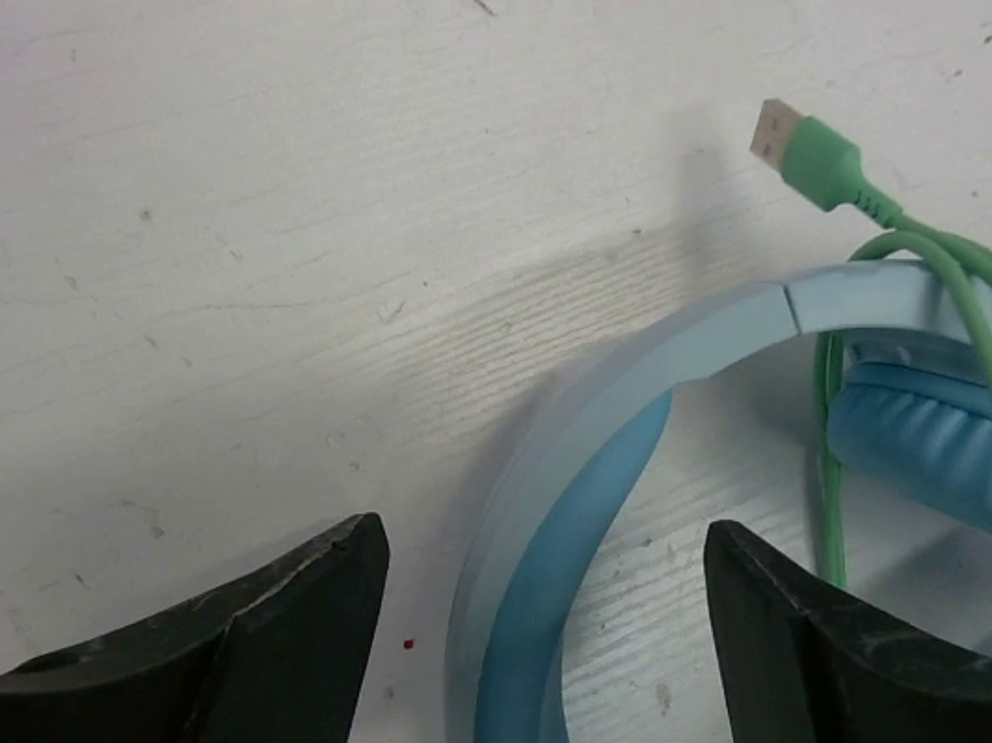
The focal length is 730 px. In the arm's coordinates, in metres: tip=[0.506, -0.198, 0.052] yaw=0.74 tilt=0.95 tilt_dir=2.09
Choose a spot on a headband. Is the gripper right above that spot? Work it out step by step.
Headband: at (527, 615)
Going straight down, the gripper lands at: (542, 536)
Gap right in the image ≈ -0.006 m
Gap up in the image ≈ -0.013 m
Image right, in the arm's axes = (cos(yaw), sin(yaw)) = (cos(0.74), sin(0.74)) = (0.738, 0.674)
Image up, in the arm's axes = (-sin(yaw), cos(yaw)) = (-0.674, 0.738)
Move = gap right * image right + gap up * image up = -0.006 * (0.738, 0.674) + (-0.013) * (-0.674, 0.738) = (0.004, -0.014) m
New position = tip + move = (0.506, -0.198) + (0.004, -0.014) = (0.510, -0.212) m
Length of the move = sqrt(0.004^2 + (-0.014)^2) = 0.015 m
Lined up (within 0.02 m)? 0.015 < 0.02, so yes
